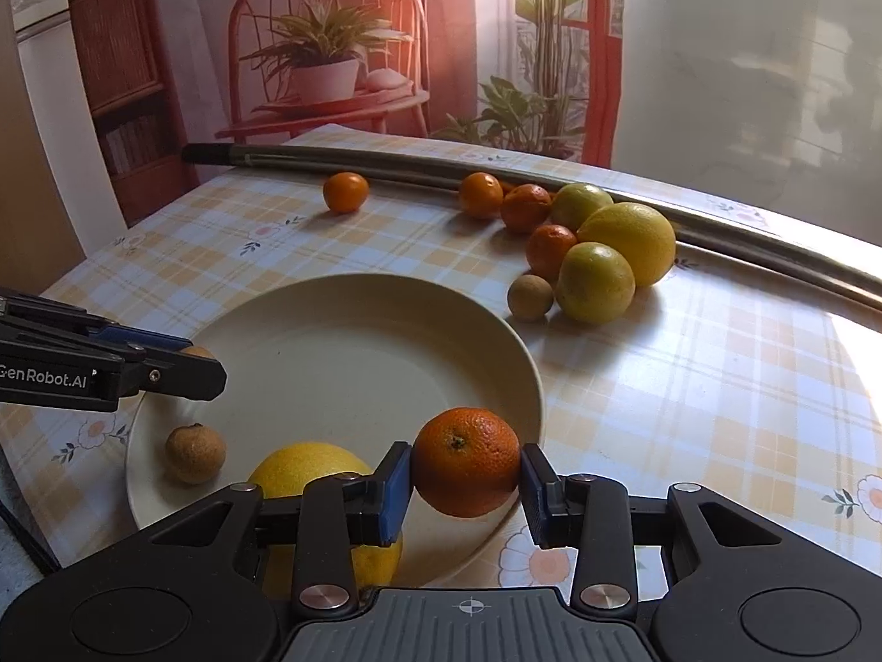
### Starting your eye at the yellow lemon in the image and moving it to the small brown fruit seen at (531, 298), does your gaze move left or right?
Right

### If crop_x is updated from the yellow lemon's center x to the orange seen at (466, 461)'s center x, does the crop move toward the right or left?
Right

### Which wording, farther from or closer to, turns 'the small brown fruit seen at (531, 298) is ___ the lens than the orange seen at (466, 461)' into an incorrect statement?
Closer to

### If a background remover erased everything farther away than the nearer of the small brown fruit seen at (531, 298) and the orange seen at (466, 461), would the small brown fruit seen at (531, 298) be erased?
Yes

